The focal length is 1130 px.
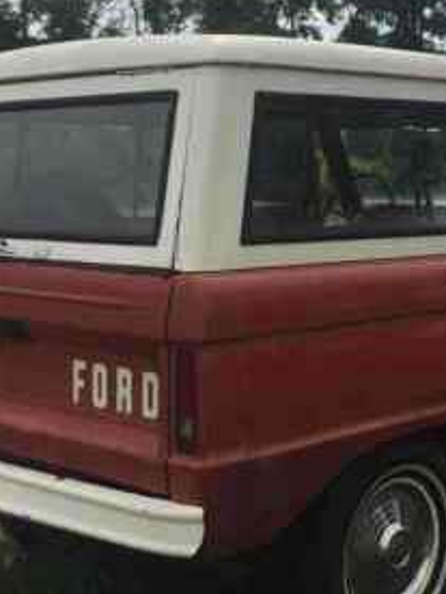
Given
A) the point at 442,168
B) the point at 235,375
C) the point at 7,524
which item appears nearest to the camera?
the point at 235,375

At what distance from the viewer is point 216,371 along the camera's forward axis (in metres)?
3.02

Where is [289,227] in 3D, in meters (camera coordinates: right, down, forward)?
(0.20, -0.21, 3.29)

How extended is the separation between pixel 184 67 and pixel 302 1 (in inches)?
1647

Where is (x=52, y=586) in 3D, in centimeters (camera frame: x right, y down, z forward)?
(-62, 107, 426)

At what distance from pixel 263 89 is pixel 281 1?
135ft

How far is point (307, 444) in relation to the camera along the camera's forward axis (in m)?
3.22

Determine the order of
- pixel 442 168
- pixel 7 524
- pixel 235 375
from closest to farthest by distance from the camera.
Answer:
pixel 235 375
pixel 442 168
pixel 7 524

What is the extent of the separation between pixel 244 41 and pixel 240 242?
579mm

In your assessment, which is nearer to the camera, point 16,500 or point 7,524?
point 16,500

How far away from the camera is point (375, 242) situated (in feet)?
11.5

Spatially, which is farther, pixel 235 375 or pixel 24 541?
pixel 24 541

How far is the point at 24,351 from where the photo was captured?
3583 mm

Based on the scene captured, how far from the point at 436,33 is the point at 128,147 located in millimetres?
41263

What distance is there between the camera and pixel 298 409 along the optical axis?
3.20m

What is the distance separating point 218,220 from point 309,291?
340 mm

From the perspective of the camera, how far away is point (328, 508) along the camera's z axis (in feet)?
11.1

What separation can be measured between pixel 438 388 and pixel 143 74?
135 centimetres

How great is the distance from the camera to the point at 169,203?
3.16 metres

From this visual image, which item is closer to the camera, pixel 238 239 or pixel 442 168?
pixel 238 239

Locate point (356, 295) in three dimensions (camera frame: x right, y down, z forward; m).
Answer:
(0.40, 0.00, 3.33)

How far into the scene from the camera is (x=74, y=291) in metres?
3.32

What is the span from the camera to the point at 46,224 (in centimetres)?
363
